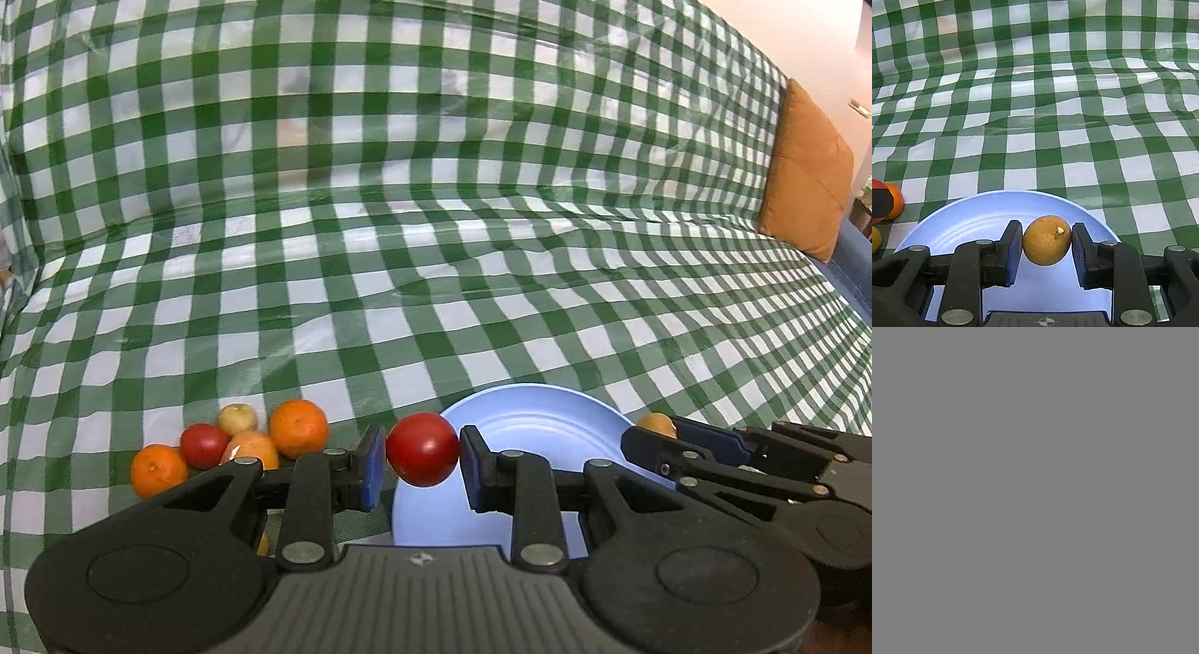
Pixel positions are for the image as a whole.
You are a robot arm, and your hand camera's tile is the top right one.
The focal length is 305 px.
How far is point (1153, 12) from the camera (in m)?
0.44
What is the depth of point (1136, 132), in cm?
34.5
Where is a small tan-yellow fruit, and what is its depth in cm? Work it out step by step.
Location: (1047, 240)
Endpoints: (1047, 215), (1047, 266)
Apparent size = 266 − 215 = 51 px
Actual size ≈ 2.3 cm
Depth = focal length × actual size / apparent size = 305 × 2.3 / 51 = 13.8 cm
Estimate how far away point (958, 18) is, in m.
0.44
